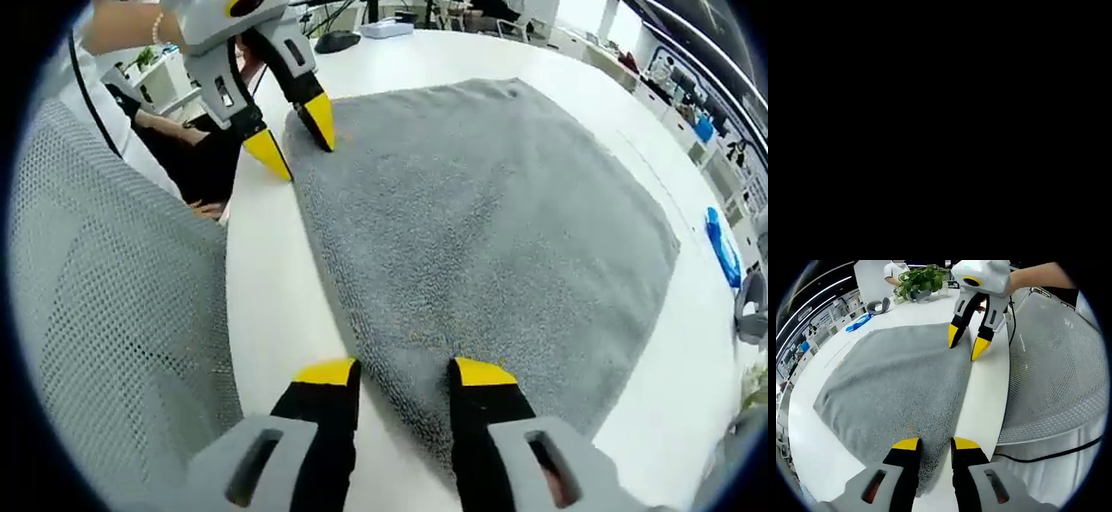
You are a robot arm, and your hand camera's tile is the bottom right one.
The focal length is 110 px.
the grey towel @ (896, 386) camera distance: 169 mm.
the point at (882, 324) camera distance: 367 mm.
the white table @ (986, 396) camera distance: 153 mm.
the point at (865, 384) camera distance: 178 mm.
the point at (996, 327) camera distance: 139 mm.
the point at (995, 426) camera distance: 126 mm.
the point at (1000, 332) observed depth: 271 mm.
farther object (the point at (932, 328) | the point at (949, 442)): The point at (932, 328).
